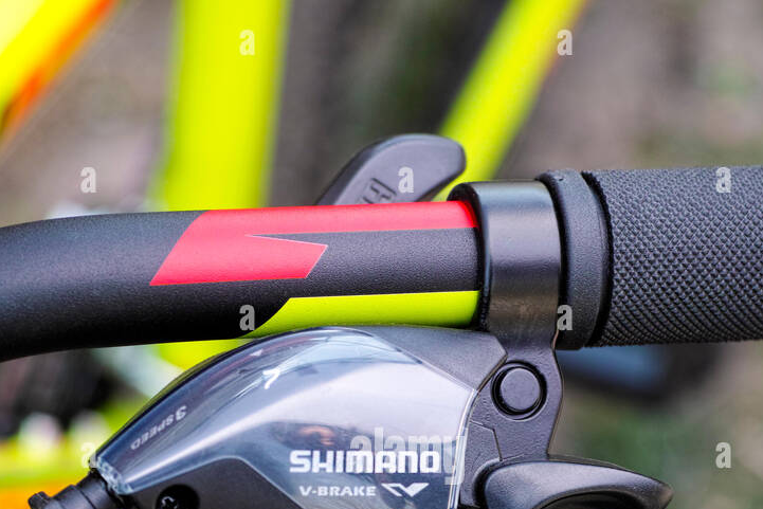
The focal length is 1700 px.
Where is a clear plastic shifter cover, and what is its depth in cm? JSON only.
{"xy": [311, 430], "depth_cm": 30.0}
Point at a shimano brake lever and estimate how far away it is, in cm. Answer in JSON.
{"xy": [430, 482], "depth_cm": 30.7}
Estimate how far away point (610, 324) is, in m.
0.320
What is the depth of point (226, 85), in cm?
47.5
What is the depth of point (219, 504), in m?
0.301
